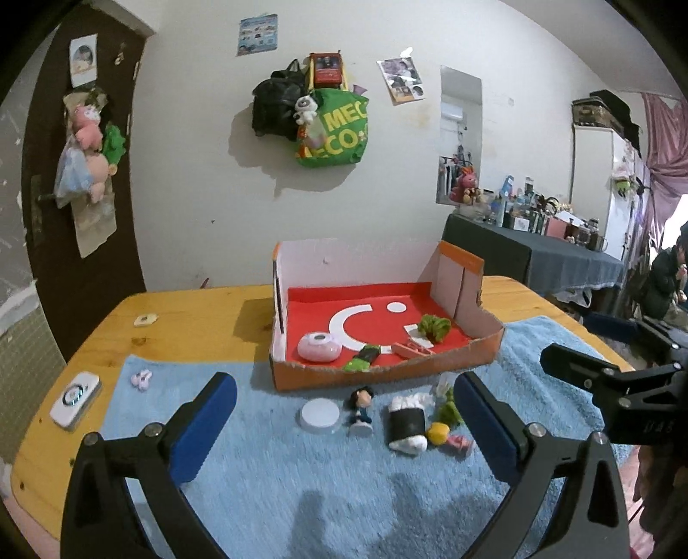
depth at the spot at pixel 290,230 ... 131.9 centimeters
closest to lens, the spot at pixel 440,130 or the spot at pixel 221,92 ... the spot at pixel 221,92
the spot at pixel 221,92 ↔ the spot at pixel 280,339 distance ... 135.1 centimeters
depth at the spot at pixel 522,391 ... 24.9 centimeters
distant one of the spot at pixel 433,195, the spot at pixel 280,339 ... the spot at pixel 433,195
